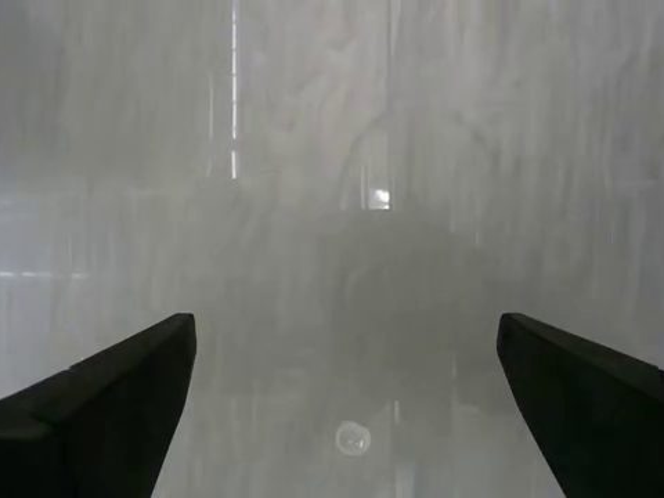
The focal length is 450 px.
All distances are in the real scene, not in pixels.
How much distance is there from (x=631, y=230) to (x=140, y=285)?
148 mm

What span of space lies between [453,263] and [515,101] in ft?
0.17

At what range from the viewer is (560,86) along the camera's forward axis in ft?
0.44

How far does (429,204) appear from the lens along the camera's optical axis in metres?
0.14

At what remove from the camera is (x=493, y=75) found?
0.13 meters

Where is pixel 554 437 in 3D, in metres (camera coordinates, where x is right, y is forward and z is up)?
(0.043, 0.088, -0.037)

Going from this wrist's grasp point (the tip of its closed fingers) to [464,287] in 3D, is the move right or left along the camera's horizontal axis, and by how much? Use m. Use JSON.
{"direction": "right", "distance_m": 0.035}

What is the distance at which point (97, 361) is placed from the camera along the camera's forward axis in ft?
0.25

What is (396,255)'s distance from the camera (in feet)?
0.44

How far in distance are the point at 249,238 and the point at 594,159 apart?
0.340ft

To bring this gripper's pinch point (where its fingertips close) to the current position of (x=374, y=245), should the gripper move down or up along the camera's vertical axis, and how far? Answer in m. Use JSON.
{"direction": "up", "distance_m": 0.021}

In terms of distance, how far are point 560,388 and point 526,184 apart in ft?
0.22

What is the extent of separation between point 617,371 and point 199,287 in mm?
108

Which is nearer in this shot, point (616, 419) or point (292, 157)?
point (616, 419)

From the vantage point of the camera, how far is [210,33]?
138 millimetres

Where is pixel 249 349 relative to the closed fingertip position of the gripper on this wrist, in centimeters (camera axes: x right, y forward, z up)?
(-3.0, 2.7, -1.1)

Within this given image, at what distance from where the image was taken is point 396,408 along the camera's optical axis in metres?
0.14

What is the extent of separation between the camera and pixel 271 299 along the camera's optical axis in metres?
0.14

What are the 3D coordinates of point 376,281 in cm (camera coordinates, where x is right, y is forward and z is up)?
(1.3, 13.5, -1.0)

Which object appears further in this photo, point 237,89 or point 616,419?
point 237,89

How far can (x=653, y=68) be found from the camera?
13.3cm

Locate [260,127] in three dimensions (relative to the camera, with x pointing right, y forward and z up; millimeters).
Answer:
(-22, 137, 37)

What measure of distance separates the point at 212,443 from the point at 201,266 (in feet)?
0.18

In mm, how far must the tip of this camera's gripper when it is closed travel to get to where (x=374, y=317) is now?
27
